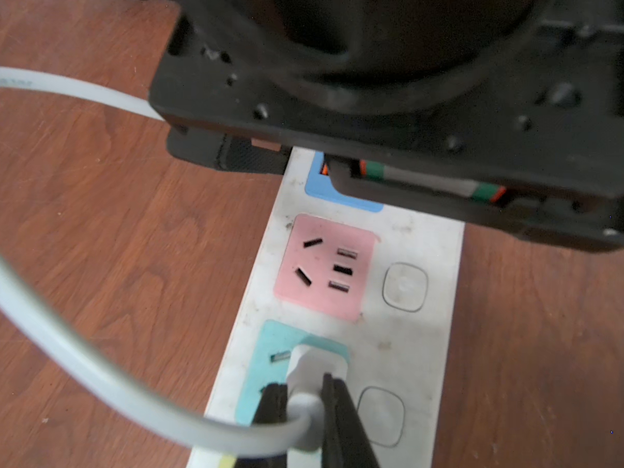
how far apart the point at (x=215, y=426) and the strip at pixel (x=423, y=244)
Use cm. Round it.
10 centimetres.
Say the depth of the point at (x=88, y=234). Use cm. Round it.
19 centimetres.
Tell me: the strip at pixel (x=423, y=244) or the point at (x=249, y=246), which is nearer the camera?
The strip at pixel (x=423, y=244).
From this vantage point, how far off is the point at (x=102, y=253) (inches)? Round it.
7 inches.
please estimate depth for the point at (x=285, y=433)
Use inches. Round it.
3 inches.
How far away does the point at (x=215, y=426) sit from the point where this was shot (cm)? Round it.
6 centimetres.
